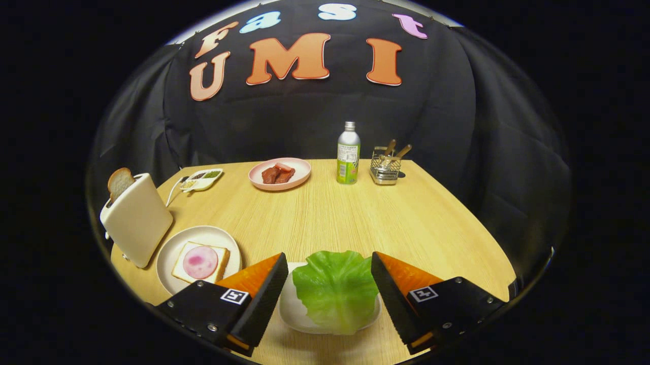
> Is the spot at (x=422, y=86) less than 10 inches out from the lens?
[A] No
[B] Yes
A
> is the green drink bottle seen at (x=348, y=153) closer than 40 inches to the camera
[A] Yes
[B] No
A
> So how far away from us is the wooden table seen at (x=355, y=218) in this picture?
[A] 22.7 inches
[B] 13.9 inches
B
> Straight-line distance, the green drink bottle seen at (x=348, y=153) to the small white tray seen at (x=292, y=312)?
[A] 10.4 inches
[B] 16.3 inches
B
